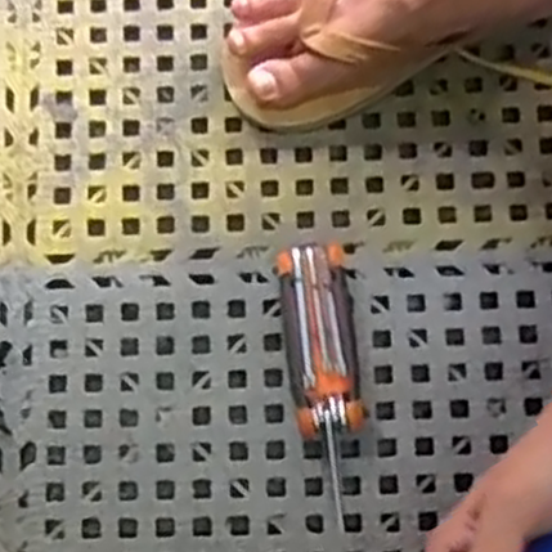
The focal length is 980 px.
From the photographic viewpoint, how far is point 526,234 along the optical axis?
0.625 m

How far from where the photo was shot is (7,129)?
65.0cm

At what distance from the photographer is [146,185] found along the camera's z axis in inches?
25.22

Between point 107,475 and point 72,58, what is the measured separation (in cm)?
27.7

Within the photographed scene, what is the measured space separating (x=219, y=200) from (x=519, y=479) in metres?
0.293

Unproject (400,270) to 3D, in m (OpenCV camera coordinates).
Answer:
(0.078, -0.002, 0.619)

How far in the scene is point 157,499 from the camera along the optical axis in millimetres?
584

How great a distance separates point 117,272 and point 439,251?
204mm

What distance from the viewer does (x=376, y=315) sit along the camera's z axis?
0.610 m

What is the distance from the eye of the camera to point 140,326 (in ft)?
2.016

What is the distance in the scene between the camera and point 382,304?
2.010ft

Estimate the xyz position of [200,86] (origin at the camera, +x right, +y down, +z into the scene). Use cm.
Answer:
(-5.0, -12.3, 66.0)

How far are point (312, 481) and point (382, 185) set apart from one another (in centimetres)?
19.5

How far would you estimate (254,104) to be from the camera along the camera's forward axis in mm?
631

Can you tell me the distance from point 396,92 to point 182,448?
0.883ft

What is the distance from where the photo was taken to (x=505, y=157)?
0.639m

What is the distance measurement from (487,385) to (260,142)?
0.212m

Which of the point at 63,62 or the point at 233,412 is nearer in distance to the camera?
the point at 233,412

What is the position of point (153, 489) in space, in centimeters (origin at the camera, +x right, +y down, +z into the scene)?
(-7.4, 13.0, 58.6)
